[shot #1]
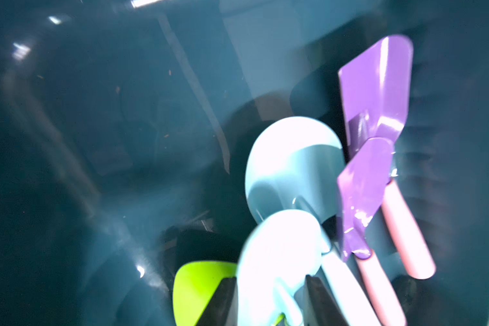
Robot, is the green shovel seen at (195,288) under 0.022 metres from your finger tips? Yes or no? no
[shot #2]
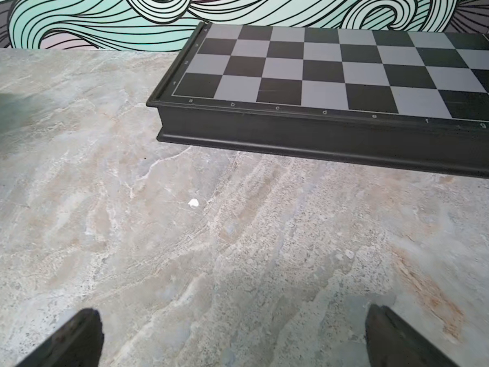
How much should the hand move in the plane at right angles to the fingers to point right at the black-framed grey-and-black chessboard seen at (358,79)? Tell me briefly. Approximately 0.126 metres right and 0.039 metres up.
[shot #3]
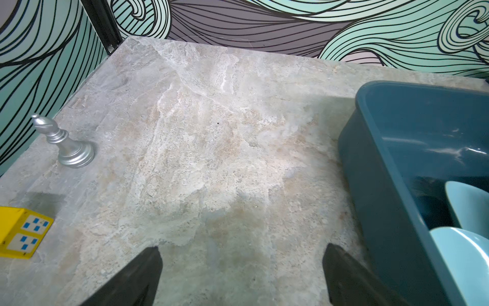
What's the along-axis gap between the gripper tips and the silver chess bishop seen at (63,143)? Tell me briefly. 0.087 metres forward.
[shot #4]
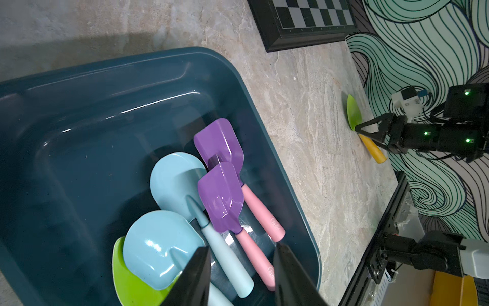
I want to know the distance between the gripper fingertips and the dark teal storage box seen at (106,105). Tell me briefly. roughly 0.208 metres
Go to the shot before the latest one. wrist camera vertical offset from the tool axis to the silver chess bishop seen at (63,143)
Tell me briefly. Approximately 0.024 metres up.
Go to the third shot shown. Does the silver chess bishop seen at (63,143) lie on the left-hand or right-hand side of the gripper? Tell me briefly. Confirmed: left.
